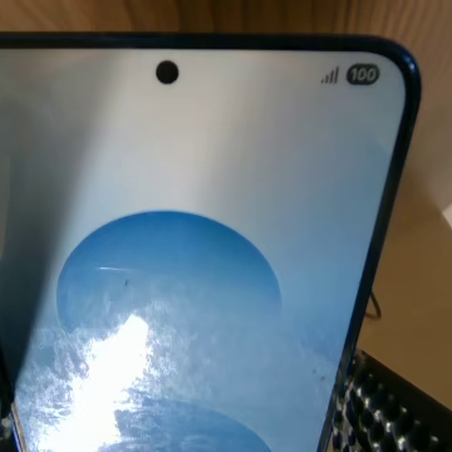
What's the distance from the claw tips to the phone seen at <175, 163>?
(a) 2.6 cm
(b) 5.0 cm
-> b
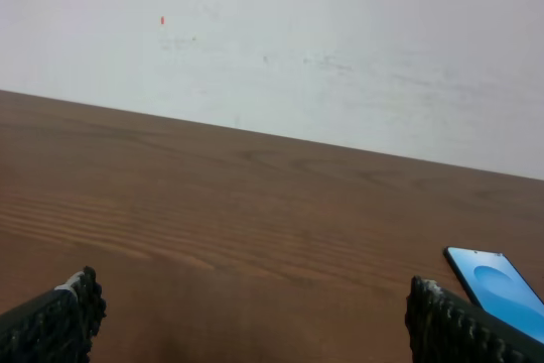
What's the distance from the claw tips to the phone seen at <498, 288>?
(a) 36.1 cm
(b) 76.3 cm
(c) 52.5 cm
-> a
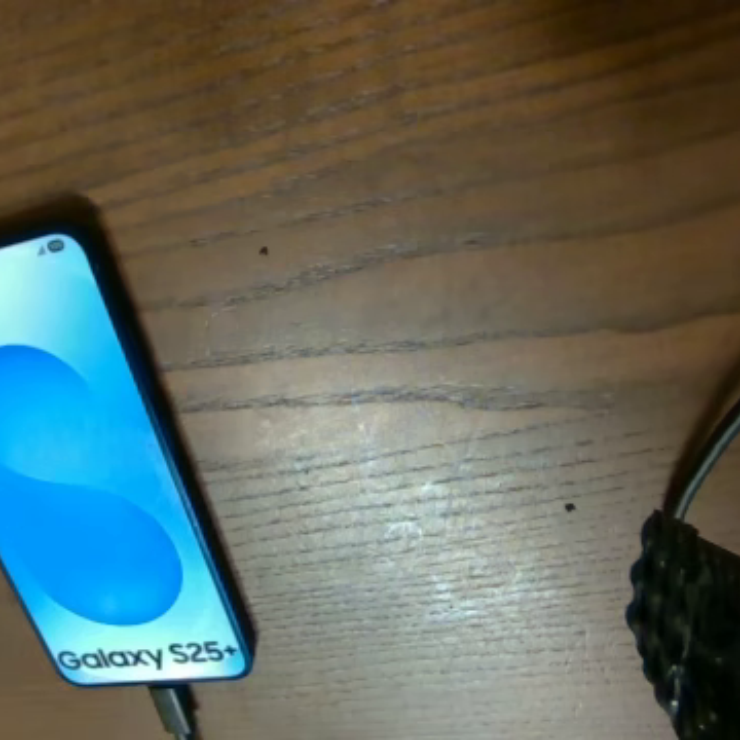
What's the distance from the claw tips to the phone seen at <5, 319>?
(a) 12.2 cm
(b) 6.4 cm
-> a
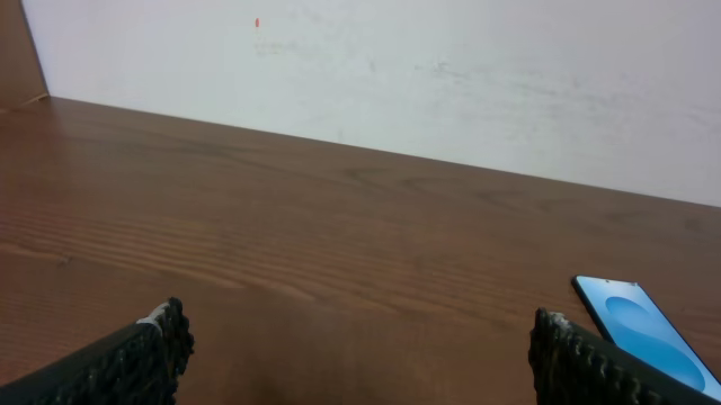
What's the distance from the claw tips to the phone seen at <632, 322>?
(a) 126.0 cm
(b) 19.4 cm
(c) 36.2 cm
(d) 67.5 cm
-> c
